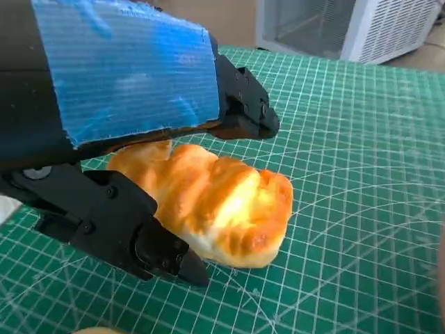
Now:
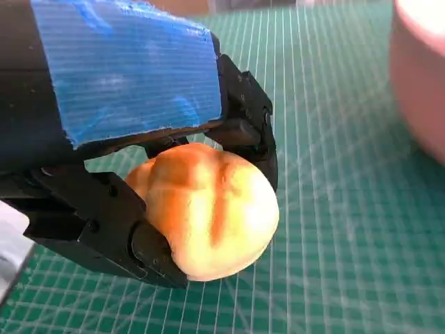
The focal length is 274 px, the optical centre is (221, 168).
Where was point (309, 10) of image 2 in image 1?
[351, 70]
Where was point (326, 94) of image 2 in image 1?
[343, 208]
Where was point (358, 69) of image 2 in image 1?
[396, 177]
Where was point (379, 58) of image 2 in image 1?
[430, 166]
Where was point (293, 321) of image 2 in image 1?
out of view
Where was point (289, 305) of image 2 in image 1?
out of view
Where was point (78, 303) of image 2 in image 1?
out of view
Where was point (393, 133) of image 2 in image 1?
[429, 311]
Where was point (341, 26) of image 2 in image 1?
[387, 102]
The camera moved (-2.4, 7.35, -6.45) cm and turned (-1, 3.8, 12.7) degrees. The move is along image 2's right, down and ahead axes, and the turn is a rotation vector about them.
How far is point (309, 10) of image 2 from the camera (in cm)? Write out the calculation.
Match in image 1: (351, 70)
Lens distortion: small
Without the rotation = (351, 70) rotated by (1, -3.8, -12.7) degrees = (306, 43)
Disparity in y = 43 − 10 = 33 px
Pixels from centre = 43 − 168 = -125 px
Depth = (focal length × move down − pixels from centre × move ahead) ÷ disparity = (274 × 7.35 − (-125) × (-6.45)) ÷ 33 = (2013.9 − 806.25) ÷ 33 = 1207.65 ÷ 33 = 36.6 cm
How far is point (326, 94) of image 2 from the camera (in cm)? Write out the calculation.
Match in image 1: (343, 208)
Lens distortion: small
Without the rotation = (343, 208) rotated by (1, -3.8, -12.7) degrees = (327, 177)
Disparity in y = 177 − 94 = 83 px
Pixels from centre = 177 − 168 = 9 px
Depth = (focal length × move down − pixels from centre × move ahead) ÷ disparity = (274 × 7.35 − 9 × (-6.45)) ÷ 83 = (2013.9 − (-58.05)) ÷ 83 = 2071.95 ÷ 83 = 25.0 cm
